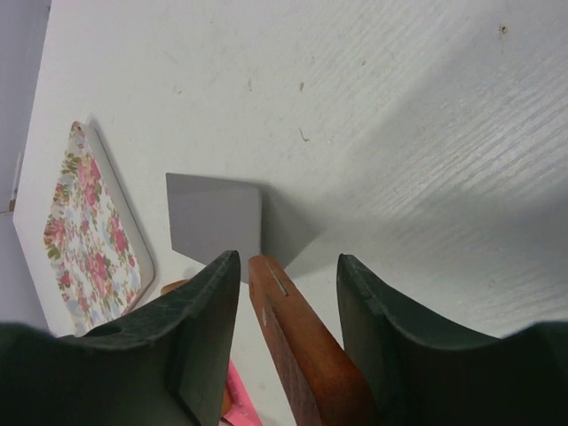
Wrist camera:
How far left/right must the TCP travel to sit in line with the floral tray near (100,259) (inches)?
9 in to the left
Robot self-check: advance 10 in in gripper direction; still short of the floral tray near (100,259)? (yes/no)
No
